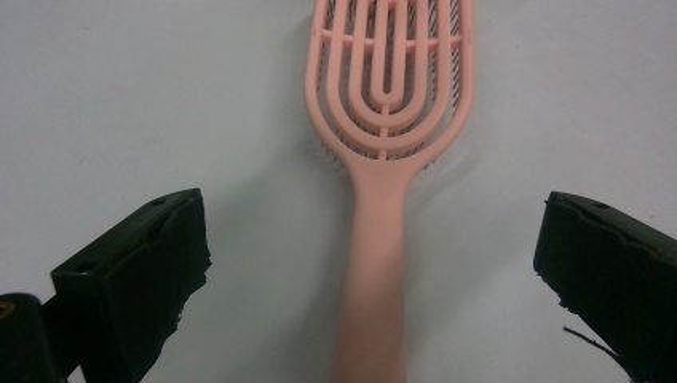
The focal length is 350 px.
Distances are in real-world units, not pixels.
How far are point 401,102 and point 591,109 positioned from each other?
103mm

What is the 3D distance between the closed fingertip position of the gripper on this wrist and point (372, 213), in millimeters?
28

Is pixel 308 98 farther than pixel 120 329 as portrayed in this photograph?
Yes

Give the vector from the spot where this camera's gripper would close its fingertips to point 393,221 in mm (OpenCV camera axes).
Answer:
(13, 4, 26)

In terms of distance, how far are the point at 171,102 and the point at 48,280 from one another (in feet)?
0.354

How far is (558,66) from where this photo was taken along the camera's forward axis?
0.603ft

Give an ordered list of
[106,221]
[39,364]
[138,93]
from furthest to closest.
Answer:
1. [138,93]
2. [106,221]
3. [39,364]

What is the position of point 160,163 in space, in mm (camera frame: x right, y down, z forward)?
(-94, -15, 183)

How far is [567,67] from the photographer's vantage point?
0.183 metres

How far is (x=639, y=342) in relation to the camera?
66 mm

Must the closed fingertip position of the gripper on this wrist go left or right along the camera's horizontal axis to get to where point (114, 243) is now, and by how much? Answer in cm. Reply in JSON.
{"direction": "left", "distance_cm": 5.2}

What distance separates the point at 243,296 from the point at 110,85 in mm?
147

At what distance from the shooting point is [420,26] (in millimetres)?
156

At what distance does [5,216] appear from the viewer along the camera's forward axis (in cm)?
18.0

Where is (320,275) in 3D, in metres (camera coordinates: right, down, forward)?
(-0.009, 0.039, 0.160)

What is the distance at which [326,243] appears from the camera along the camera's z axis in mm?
164

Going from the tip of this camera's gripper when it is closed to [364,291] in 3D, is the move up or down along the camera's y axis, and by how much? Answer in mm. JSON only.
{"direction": "down", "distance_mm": 29}

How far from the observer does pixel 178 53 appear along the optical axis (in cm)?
20.3

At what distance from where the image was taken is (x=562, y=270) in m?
0.083

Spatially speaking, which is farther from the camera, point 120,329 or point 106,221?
point 106,221

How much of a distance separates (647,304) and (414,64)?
121 millimetres

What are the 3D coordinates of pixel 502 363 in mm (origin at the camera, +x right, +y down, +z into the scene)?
(69, 72, 145)

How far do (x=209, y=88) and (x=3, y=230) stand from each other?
12.8 centimetres

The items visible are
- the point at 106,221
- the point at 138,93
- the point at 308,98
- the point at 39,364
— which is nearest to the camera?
the point at 39,364

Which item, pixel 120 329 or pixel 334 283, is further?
pixel 334 283

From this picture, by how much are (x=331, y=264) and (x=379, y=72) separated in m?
0.089

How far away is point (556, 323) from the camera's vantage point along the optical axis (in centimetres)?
14.8
